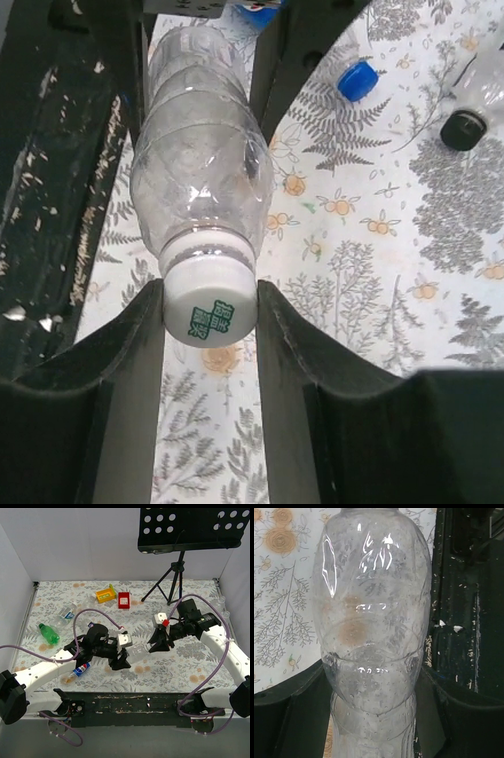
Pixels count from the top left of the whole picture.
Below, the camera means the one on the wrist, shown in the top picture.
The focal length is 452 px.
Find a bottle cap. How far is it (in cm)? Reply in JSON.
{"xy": [210, 309], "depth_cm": 13.2}
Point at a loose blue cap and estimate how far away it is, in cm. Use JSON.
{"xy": [356, 78], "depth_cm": 36.1}
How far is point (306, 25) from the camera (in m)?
0.164
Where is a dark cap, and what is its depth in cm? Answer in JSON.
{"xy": [464, 131], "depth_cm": 35.4}
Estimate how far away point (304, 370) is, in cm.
7.7
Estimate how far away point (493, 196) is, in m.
0.373
